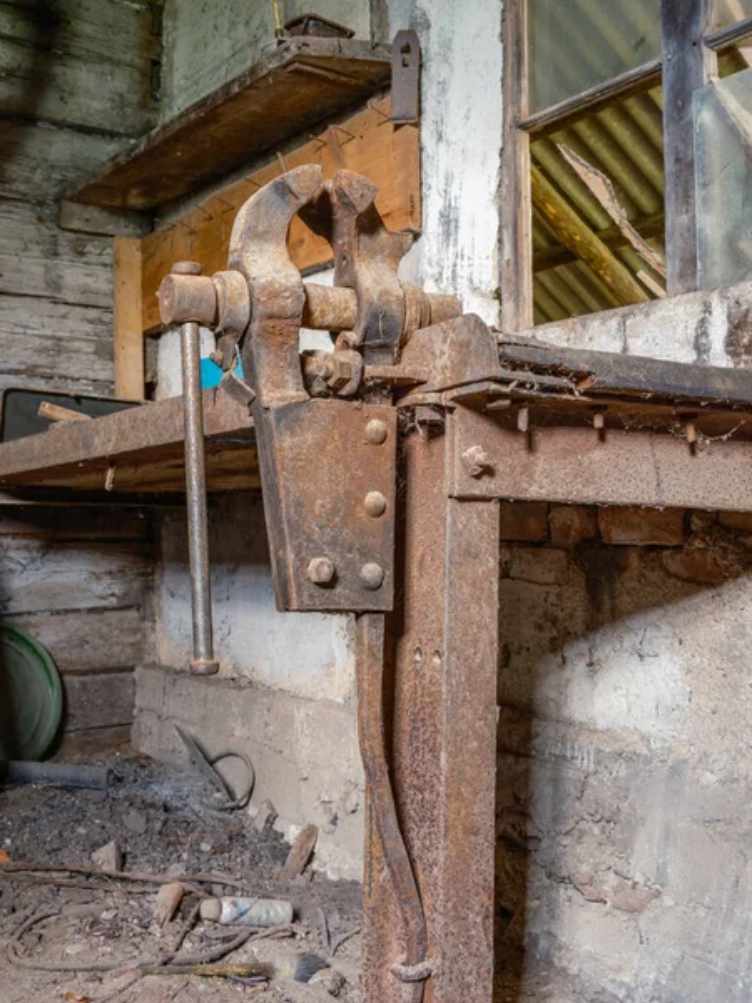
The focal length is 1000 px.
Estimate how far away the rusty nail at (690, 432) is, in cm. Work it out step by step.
Endpoints: (686, 414), (693, 450)
Physical size ≈ 6.3 cm
Size in the image = √((693 - 686)² + (450 - 414)²) = 37 px
Depth = focal length × physical size / size in the image = 1000 × 6.3 / 37 = 170.3 cm
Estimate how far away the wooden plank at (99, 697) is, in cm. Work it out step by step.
Endpoints: (66, 701), (134, 701)
Physical size ≈ 31.0 cm
Size in the image = 134 - 66 = 68 px
Depth = focal length × physical size / size in the image = 1000 × 31.0 / 68 = 455.9 cm
